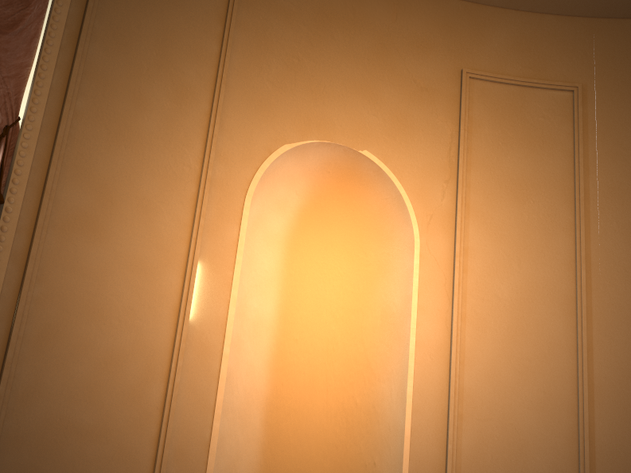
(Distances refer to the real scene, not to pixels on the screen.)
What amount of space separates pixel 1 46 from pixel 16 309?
3.33ft

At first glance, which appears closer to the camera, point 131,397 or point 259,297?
point 131,397

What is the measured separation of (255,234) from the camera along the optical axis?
3743 mm

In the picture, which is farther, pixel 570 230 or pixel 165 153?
pixel 570 230

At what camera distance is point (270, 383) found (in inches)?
144

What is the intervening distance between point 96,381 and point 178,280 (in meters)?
0.56

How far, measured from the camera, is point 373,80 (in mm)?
3918

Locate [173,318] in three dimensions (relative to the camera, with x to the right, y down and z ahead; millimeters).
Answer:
(-613, 354, 3050)

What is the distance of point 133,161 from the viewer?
3117 mm

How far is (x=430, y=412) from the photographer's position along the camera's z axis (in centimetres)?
339

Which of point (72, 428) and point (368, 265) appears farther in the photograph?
point (368, 265)

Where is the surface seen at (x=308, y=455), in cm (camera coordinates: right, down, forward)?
(-4, 114, 360)

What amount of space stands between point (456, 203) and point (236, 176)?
121 centimetres

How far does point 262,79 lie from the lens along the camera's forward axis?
3627mm

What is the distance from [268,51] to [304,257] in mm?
1109

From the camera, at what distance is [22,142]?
2.80 m

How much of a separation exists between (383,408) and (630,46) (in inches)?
102

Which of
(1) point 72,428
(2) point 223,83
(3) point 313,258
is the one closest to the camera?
(1) point 72,428

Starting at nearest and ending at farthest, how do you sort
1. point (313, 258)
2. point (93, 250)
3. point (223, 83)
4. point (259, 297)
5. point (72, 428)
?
point (72, 428), point (93, 250), point (223, 83), point (259, 297), point (313, 258)

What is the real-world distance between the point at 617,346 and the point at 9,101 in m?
3.04

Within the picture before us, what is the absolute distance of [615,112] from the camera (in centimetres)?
403

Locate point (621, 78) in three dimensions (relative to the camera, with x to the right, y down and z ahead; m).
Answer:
(1.78, -0.92, 4.11)

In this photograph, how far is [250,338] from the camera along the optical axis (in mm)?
3613
